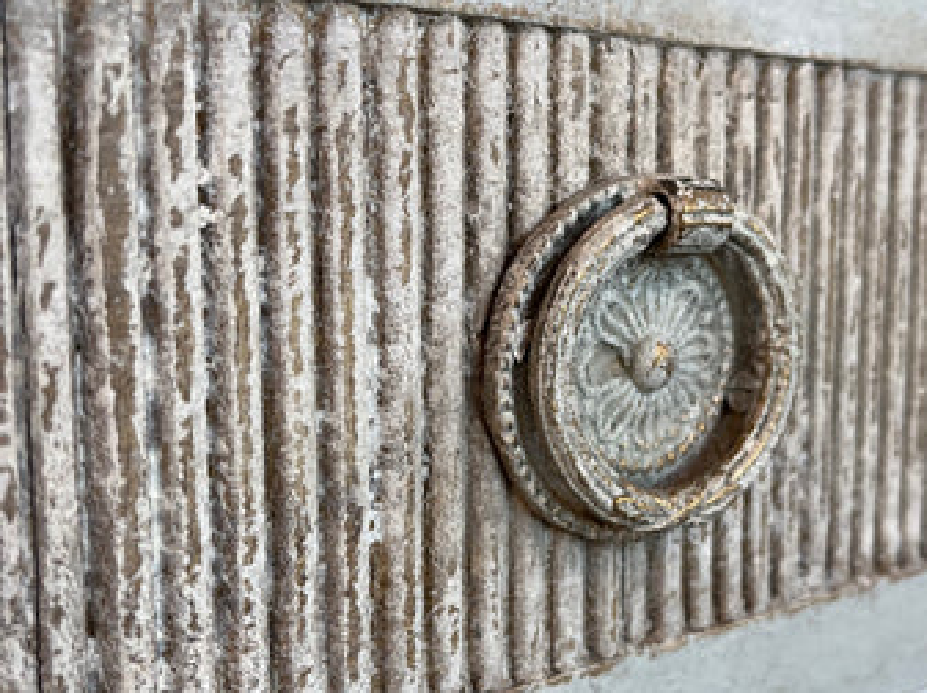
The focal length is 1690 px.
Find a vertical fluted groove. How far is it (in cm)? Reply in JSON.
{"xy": [111, 372], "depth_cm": 22.9}
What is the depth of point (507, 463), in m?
0.266
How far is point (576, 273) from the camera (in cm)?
26.2
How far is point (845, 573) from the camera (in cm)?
32.4
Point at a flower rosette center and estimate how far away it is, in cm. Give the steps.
Position in the image: (656, 361)
Endpoints: (631, 474), (675, 257)
Span in the image = √((675 − 631)² + (474 − 257)²) = 221 px
True span ≈ 3.7 cm
Distance from the camera = focal length × true span / span in the image = 1690 × 3.7 / 221 = 28.3 cm
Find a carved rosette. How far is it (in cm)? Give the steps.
Position in the image: (639, 358)
Endpoints: (590, 537), (691, 182)
Span in the image = √((691 − 590)² + (537 − 182)²) = 369 px
True span ≈ 6.1 cm
Distance from the camera = focal length × true span / span in the image = 1690 × 6.1 / 369 = 27.9 cm
